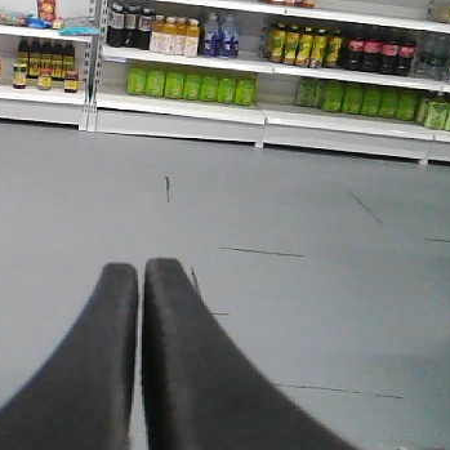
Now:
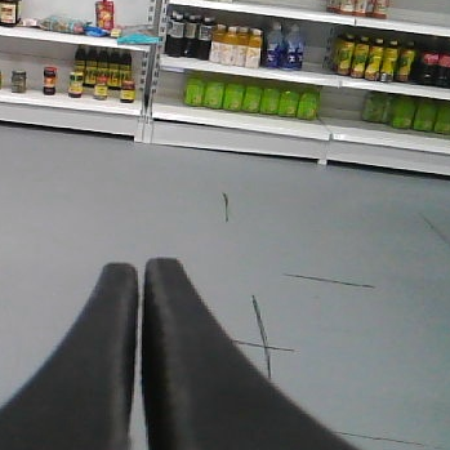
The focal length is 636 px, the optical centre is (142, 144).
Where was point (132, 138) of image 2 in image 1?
[77, 127]
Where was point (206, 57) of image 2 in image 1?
[147, 47]
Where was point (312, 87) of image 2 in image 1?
[248, 74]
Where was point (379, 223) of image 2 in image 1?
[310, 199]
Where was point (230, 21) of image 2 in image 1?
[168, 11]
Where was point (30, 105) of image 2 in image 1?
out of view
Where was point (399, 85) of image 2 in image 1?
[327, 71]
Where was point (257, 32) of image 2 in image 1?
[194, 22]
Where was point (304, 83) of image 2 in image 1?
[241, 70]
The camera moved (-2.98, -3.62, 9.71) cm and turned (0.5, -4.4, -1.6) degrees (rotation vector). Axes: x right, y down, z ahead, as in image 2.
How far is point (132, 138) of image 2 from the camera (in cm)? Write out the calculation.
In image 1: (77, 127)
Lens distortion: small
With the camera's turn undone = (77, 127) rotated by (-0.5, 4.4, 1.6) degrees = (126, 132)
Disparity in x = 126 - 132 = -6 px, too small to triangulate
Depth by eye ≈ 322.3 cm
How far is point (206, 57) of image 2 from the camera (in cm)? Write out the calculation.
In image 1: (147, 47)
Lens distortion: small
With the camera's turn undone = (147, 47) rotated by (-0.5, 4.4, 1.6) degrees = (199, 53)
Disparity in x = 199 - 206 = -7 px, too small to triangulate
Depth by eye ≈ 317.4 cm
